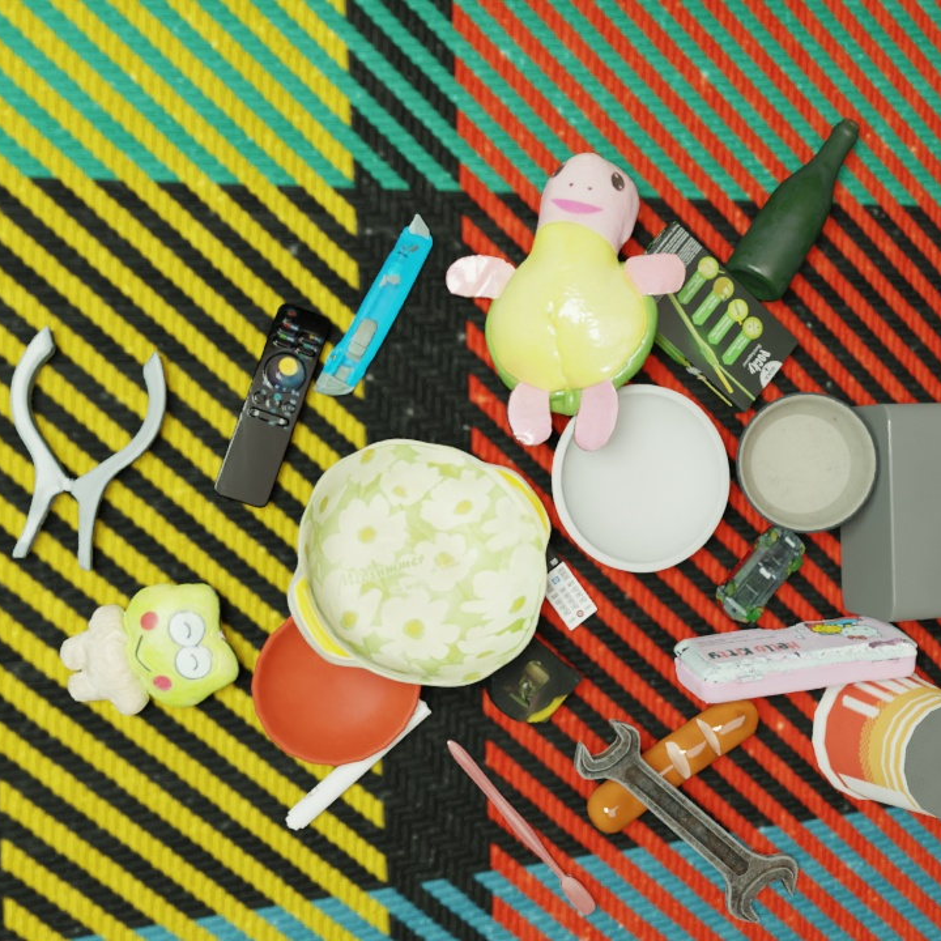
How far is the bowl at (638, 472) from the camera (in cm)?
97.3
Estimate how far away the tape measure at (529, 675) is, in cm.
94.7
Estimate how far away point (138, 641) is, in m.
0.828
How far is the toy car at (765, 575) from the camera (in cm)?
101.4
